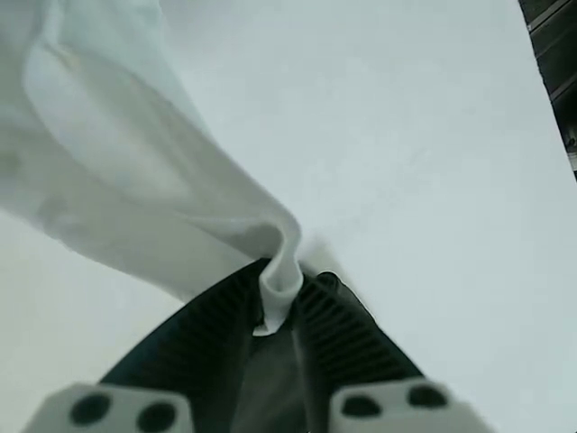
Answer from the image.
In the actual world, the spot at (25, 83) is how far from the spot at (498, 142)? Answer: About 30.9 centimetres.
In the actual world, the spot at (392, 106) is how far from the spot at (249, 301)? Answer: About 22.5 centimetres.
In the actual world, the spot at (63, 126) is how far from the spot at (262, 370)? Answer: About 17.4 centimetres.
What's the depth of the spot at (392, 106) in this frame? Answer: About 28.1 centimetres.
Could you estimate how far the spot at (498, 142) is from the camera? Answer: About 32.0 centimetres.
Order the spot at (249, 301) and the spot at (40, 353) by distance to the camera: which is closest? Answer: The spot at (249, 301).
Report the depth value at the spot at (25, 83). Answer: About 15.2 centimetres.
